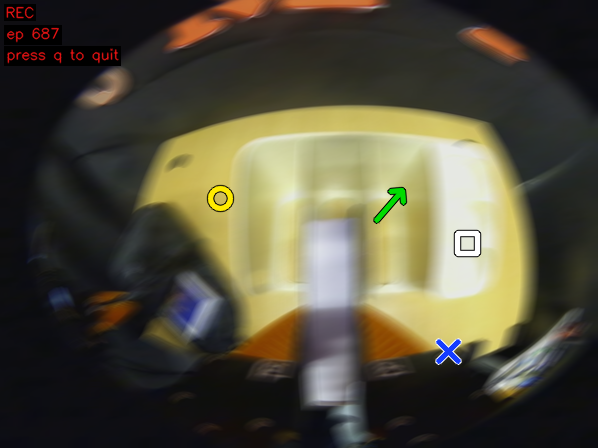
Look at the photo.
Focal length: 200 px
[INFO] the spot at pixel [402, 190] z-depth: 12.6in
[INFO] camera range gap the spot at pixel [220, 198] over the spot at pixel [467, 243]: 11.0in
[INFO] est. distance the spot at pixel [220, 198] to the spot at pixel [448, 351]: 19.5in
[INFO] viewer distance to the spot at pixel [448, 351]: 2.1in
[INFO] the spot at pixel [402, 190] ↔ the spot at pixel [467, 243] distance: 6.7in
